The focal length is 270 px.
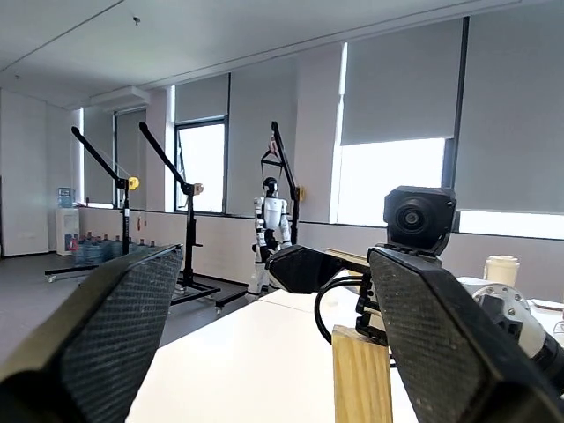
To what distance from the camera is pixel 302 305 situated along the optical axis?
0.786 metres

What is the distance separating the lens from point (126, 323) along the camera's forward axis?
6.5 cm

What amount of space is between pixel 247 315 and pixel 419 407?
652 mm

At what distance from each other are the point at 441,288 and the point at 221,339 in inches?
22.55

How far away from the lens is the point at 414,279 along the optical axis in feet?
0.228

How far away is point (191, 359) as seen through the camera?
1.610ft

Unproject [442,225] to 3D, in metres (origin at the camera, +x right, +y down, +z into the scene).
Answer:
(0.112, -0.004, 0.187)

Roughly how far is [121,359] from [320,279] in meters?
0.138

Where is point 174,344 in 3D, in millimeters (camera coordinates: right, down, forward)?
(-212, 226, 533)

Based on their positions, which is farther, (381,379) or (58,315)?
(381,379)

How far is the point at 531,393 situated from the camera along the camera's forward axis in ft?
0.138

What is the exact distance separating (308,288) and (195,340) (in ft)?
1.506

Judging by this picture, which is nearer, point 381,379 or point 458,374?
point 458,374

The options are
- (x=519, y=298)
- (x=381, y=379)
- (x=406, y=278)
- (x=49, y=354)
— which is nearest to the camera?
(x=49, y=354)

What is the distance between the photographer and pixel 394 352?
83 millimetres

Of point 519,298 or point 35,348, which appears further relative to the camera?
point 519,298

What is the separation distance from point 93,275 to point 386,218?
189mm

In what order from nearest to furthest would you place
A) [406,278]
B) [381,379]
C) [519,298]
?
[406,278] → [381,379] → [519,298]

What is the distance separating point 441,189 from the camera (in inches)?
7.50

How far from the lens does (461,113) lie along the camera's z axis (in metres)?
1.979

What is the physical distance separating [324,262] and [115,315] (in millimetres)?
143

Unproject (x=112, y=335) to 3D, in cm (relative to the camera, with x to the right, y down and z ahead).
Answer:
(-3.7, 2.3, 5.9)

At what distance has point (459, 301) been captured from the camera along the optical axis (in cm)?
6.0
